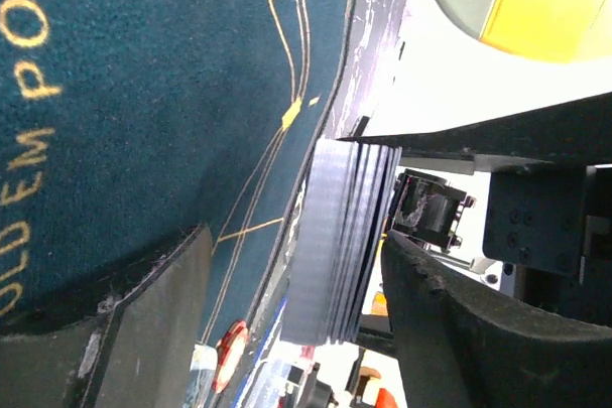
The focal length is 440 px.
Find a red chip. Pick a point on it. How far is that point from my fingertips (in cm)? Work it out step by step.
Where the fingertips would meet: at (291, 232), depth ≈ 14.9 cm
Red chip: at (233, 342), depth ≈ 25.2 cm
Forward = object depth - fingertip depth = 25.2 - 14.9 = 10.3 cm
Right of the fingertips ≈ -3.5 cm
Down from the fingertips ≈ 7.6 cm
Distance = √(forward² + right² + down²) = √(10.3² + (-3.5)² + 7.6²) = 13.3 cm
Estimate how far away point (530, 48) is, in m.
0.39
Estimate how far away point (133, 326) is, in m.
0.08
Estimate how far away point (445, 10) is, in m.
0.40
